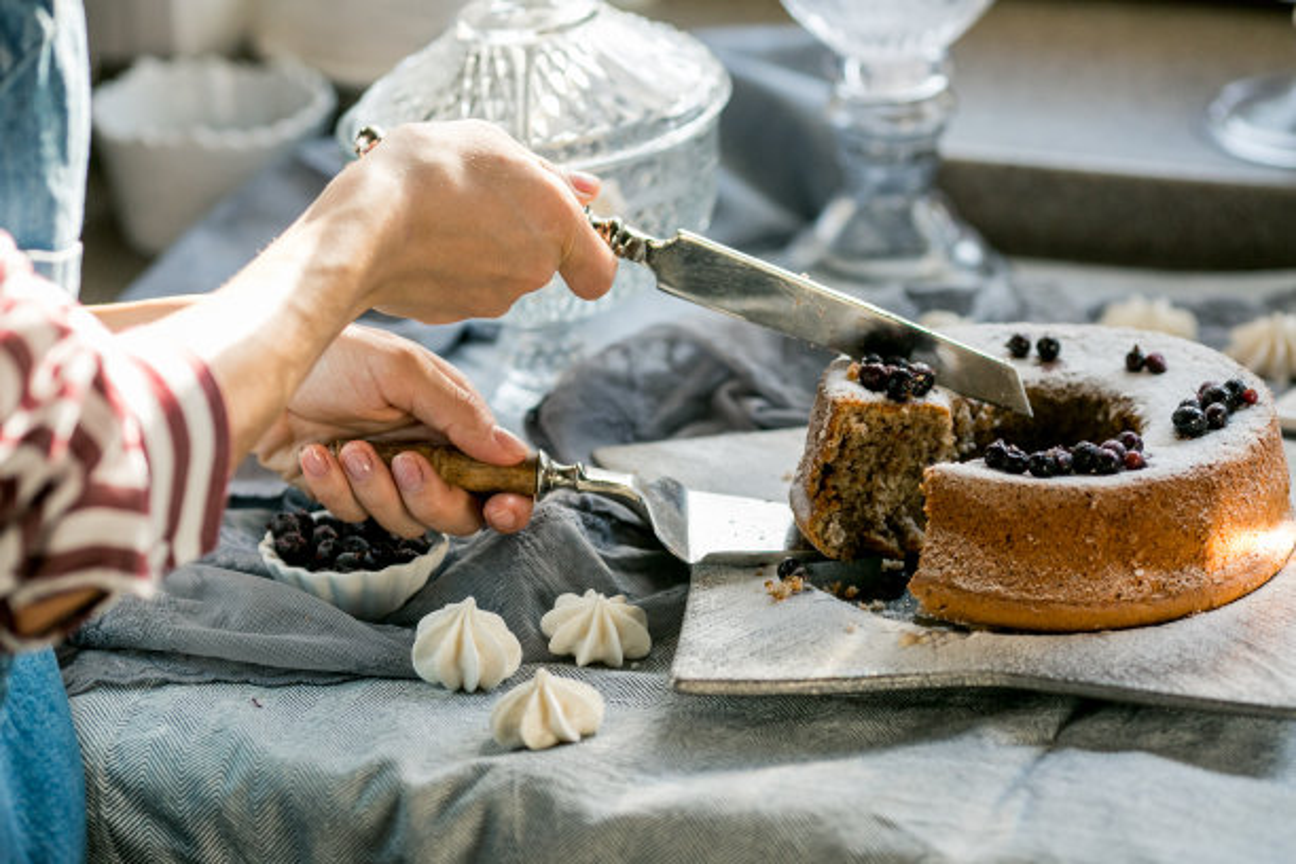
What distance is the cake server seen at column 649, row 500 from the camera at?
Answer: Approximately 108.8 cm.
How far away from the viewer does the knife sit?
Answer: 107.2 cm, roughly.
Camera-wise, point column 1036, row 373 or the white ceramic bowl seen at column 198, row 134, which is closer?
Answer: point column 1036, row 373
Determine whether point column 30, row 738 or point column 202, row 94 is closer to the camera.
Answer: Point column 30, row 738 sits closer.
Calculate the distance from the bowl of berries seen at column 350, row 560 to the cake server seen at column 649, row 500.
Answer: Roughly 13.9 cm in a straight line.
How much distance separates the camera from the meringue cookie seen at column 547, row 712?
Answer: About 98.1 cm from the camera.
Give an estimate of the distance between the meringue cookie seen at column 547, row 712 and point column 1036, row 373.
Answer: Estimated: 29.3 cm.
